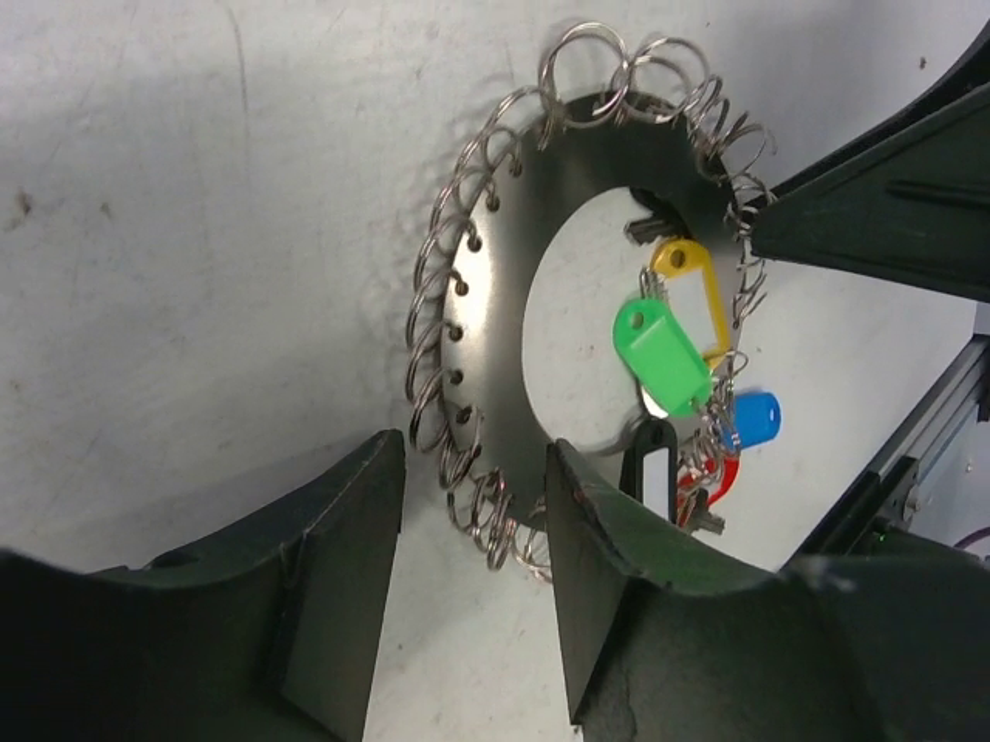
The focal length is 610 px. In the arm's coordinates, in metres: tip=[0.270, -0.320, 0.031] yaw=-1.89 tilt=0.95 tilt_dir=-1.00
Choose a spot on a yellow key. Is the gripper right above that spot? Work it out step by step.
Yellow key: pixel (682, 262)
Spot straight below the gripper: (435, 433)
Offset right in the picture ~ 0.099 m
Offset up in the picture ~ 0.044 m
Picture right, in the arm's axes = (cos(yaw), sin(yaw)) = (cos(-1.89), sin(-1.89)) = (-0.314, -0.949)
Picture up, in the arm's axes = (-sin(yaw), cos(yaw)) = (0.949, -0.314)
Move = offset right * picture right + offset up * picture up = 0.099 * (-0.314, -0.949) + 0.044 * (0.949, -0.314) = (0.011, -0.108) m
Goal = tip + move = (0.270, -0.320) + (0.011, -0.108) = (0.281, -0.428) m
Length of the move = sqrt(0.011**2 + (-0.108)**2) = 0.109 m
Lined up (within 0.02 m)? 0.109 >= 0.02, so no
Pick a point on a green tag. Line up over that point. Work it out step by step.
Green tag: pixel (652, 340)
Spot straight below the gripper: (435, 433)
Offset right in the picture ~ 0.082 m
Offset up in the picture ~ 0.019 m
Picture right, in the arm's axes = (cos(yaw), sin(yaw)) = (cos(-1.89), sin(-1.89)) = (-0.314, -0.949)
Picture up, in the arm's axes = (-sin(yaw), cos(yaw)) = (0.949, -0.314)
Move = offset right * picture right + offset up * picture up = 0.082 * (-0.314, -0.949) + 0.019 * (0.949, -0.314) = (-0.008, -0.084) m
Goal = tip + move = (0.270, -0.320) + (-0.008, -0.084) = (0.262, -0.404) m
Length of the move = sqrt((-0.008)**2 + (-0.084)**2) = 0.084 m
Lined up to begin with (within 0.02 m)? 0.084 >= 0.02, so no
